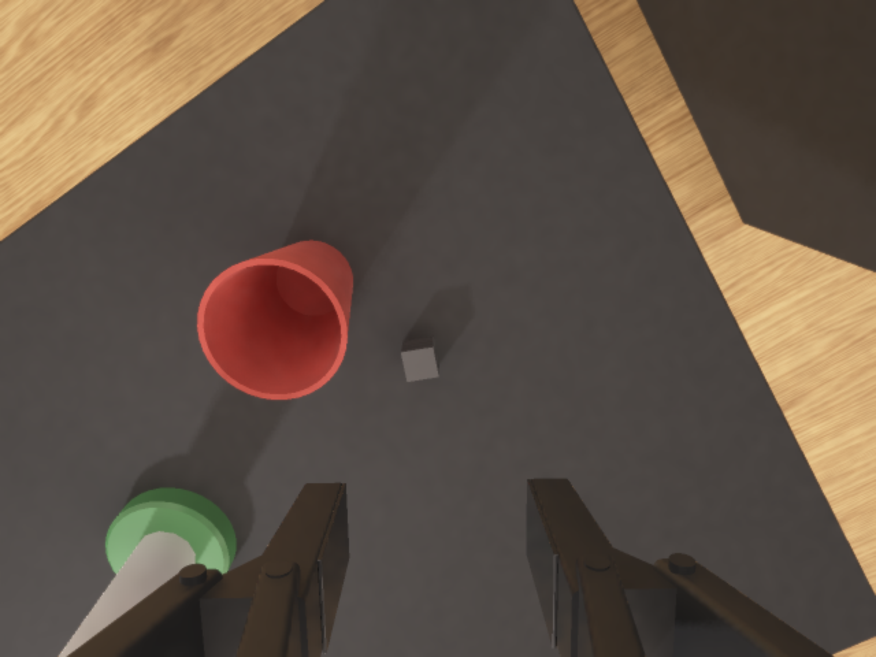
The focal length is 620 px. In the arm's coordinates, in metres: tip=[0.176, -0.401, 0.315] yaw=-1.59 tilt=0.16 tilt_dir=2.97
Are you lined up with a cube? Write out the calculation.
Cube: pixel (420, 359)
Going straight down, the gripper lands at: (442, 268)
Offset right in the image ≈ -0.014 m
Offset up in the image ≈ -0.054 m
Image right, in the arm's axes = (cos(yaw), sin(yaw)) = (cos(-1.59), sin(-1.59)) = (-0.019, -1.000)
Image up, in the arm's axes = (-sin(yaw), cos(yaw)) = (1.000, -0.019)
Move = offset right * image right + offset up * image up = -0.014 * (-0.019, -1.000) + (-0.054) * (1.000, -0.019) = (-0.054, 0.015) m
Goal = tip + move = (0.176, -0.401) + (-0.054, 0.015) = (0.122, -0.386) m
Distance to move = sqrt((-0.054)^2 + 0.015^2) = 0.056 m
Lined up (within 0.02 m)? 0.056 >= 0.02, so no
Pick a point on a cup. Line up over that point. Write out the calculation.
Cup: pixel (278, 320)
Going straight down, the gripper lands at: (442, 268)
Offset right in the image ≈ -0.101 m
Offset up in the image ≈ -0.025 m
Image right, in the arm's axes = (cos(yaw), sin(yaw)) = (cos(-1.59), sin(-1.59)) = (-0.019, -1.000)
Image up, in the arm's axes = (-sin(yaw), cos(yaw)) = (1.000, -0.019)
Move = offset right * image right + offset up * image up = -0.101 * (-0.019, -1.000) + (-0.025) * (1.000, -0.019) = (-0.023, 0.101) m
Goal = tip + move = (0.176, -0.401) + (-0.023, 0.101) = (0.153, -0.300) m
Distance to move = sqrt((-0.023)^2 + 0.101^2) = 0.104 m
Already lined up (within 0.02 m)? 0.104 >= 0.02, so no
